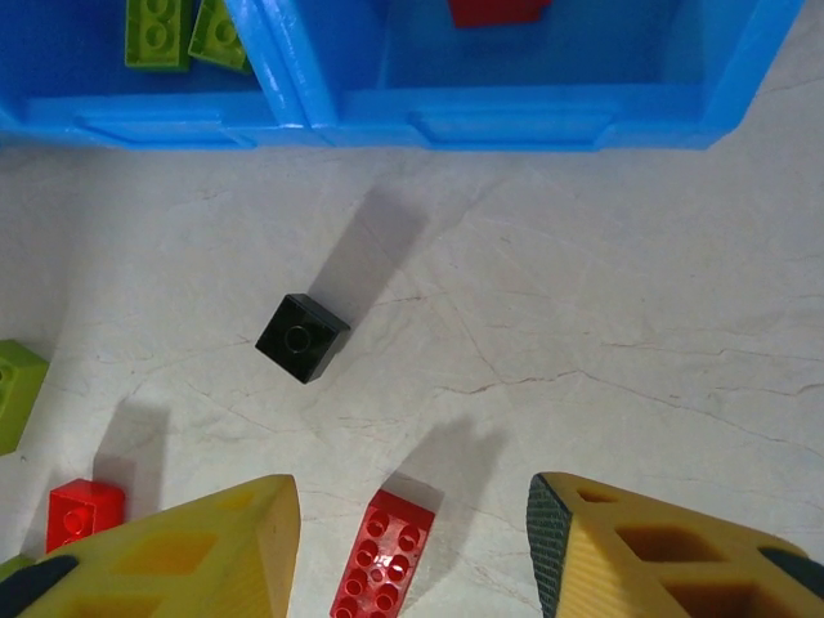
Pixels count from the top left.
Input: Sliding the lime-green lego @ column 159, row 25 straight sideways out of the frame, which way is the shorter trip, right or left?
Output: left
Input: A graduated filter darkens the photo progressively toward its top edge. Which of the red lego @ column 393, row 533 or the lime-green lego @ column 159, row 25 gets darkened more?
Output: the lime-green lego
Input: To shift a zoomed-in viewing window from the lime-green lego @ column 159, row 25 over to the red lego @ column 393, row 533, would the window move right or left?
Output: right
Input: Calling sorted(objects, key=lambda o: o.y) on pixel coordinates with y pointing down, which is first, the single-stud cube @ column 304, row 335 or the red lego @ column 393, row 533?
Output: the single-stud cube
